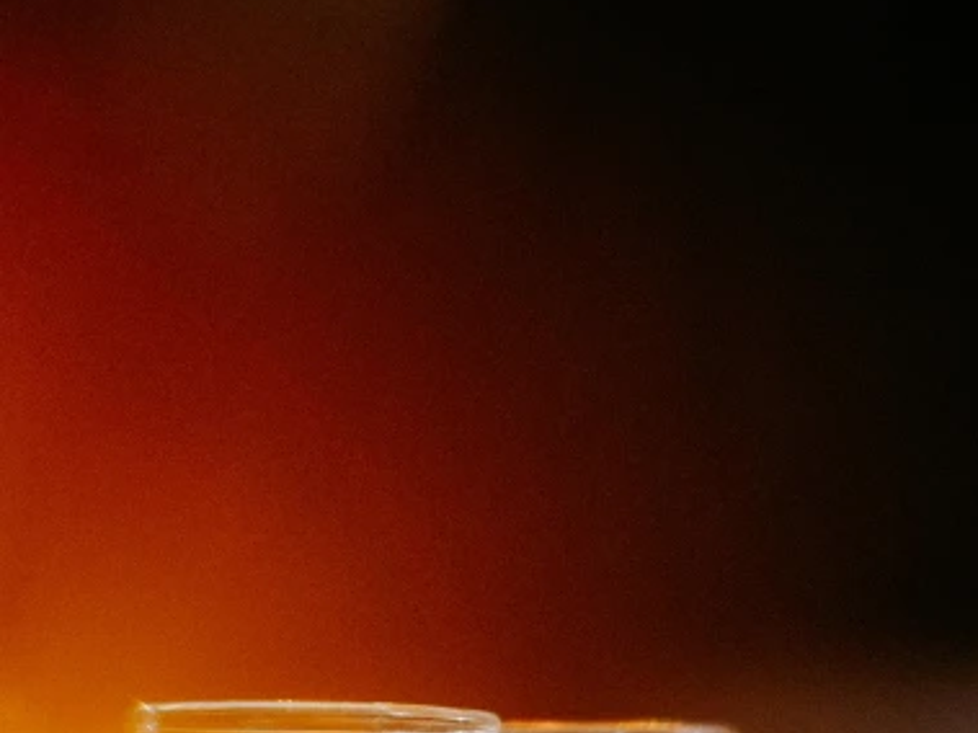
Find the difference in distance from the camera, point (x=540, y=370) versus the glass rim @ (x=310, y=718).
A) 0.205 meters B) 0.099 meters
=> B) 0.099 meters
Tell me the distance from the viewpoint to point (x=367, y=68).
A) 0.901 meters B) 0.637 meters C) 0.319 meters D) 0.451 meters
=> D) 0.451 meters
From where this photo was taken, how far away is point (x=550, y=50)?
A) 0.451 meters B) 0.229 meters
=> A) 0.451 meters
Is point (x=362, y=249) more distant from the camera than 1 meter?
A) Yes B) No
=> B) No
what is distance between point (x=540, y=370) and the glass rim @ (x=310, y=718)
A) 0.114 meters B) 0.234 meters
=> A) 0.114 meters
